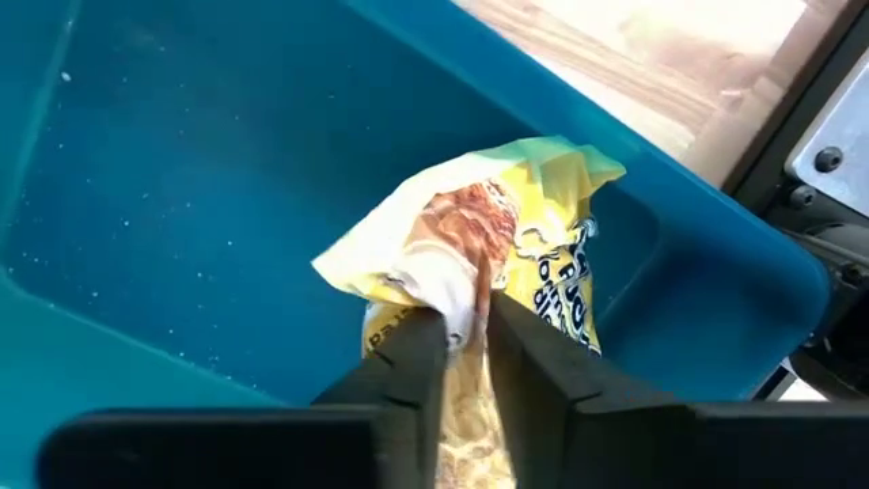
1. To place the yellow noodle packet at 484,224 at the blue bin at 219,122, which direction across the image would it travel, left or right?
left
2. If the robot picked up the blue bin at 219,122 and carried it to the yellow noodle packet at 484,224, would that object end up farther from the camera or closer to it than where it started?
closer
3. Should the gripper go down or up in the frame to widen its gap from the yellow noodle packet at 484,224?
down
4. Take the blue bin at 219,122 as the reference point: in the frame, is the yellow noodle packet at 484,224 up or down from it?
down
